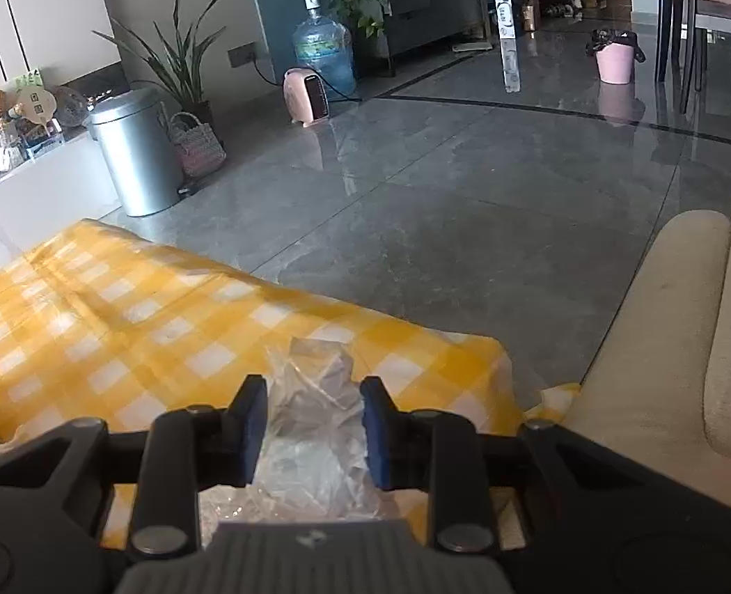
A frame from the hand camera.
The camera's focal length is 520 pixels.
Determine whether the tablecloth at pixel (100, 325) or the spot at pixel (308, 106) is closer to the camera. Answer in JSON.
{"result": "tablecloth at pixel (100, 325)"}
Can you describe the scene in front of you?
My two-fingered gripper is at a crumpled clear plastic bag above a surface covered with a yellow and white checked cloth. A beige padded seat is on the right, and the room has a shiny grey tiled floor. Farther back are a metal bin, a potted plant, a large water bottle and a small pink bin with a black liner.
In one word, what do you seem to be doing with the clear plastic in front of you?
Grasping
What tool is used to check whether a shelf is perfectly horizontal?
A spirit level
